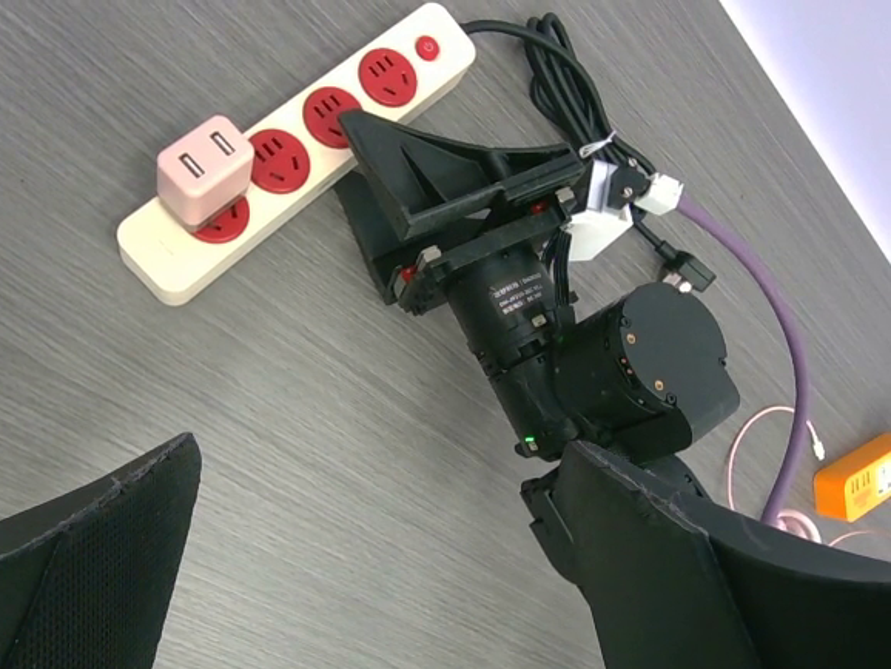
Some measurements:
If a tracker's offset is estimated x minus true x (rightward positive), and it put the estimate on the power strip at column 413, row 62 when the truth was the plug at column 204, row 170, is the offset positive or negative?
positive

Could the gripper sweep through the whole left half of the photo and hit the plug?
yes

